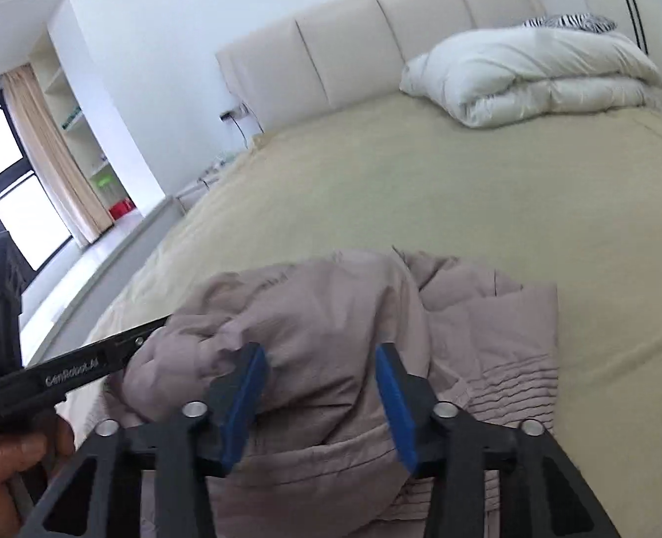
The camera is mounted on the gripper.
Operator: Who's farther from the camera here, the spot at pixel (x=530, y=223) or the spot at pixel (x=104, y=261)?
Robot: the spot at pixel (x=104, y=261)
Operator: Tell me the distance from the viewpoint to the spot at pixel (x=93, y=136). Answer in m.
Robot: 1.70 m
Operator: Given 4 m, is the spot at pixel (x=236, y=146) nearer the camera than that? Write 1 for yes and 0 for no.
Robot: 1
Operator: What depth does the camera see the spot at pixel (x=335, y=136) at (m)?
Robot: 1.08 m
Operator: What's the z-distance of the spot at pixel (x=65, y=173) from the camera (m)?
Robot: 1.56 m
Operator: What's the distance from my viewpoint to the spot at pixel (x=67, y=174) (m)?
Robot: 1.57 m
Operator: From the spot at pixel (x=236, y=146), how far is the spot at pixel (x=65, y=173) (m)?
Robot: 1.41 m
